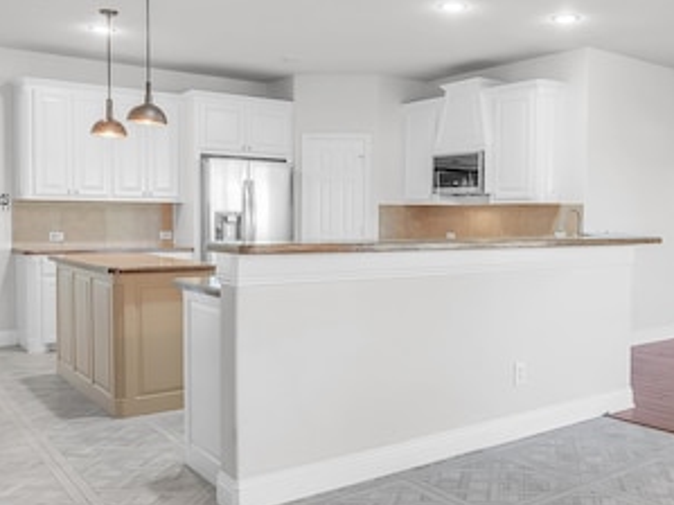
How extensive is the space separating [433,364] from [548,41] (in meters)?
3.56

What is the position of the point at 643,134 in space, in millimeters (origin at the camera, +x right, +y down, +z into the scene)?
(3052, -1177, 6632)

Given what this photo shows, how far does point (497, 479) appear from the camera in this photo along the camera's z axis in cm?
350

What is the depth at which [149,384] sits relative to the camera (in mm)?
5009

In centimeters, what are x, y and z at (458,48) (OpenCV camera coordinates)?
(113, -190, 644)

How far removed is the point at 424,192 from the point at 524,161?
5.14 feet

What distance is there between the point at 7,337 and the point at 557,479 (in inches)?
231

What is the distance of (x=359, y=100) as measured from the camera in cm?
801

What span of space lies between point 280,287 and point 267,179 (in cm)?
487

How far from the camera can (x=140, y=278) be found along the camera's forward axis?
16.1 ft

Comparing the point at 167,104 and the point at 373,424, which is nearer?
the point at 373,424

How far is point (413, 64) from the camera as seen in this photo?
727 centimetres

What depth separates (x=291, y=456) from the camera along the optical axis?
3429 mm

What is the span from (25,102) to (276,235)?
2.66 metres

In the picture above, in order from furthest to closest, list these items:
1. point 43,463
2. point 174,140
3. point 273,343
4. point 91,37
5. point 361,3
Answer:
point 174,140
point 91,37
point 361,3
point 43,463
point 273,343

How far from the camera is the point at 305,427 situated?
345cm

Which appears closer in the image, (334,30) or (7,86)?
(334,30)

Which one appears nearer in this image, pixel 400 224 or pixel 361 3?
pixel 361 3

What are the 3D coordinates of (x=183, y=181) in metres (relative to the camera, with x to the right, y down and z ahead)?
(-1.54, -0.77, 7.94)

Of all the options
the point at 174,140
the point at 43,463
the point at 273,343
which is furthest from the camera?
the point at 174,140

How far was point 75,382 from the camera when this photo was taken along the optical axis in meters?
5.73

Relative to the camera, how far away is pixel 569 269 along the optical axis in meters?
4.21

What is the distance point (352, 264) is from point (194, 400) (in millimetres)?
1099
